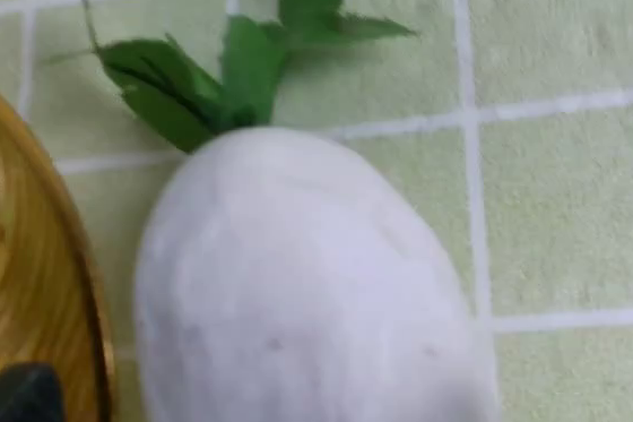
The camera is 7.1 inches above the tabletop.
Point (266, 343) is 2.1 inches above the tabletop.
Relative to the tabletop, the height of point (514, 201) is 0.0 inches.
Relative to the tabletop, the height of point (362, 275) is 1.9 inches.
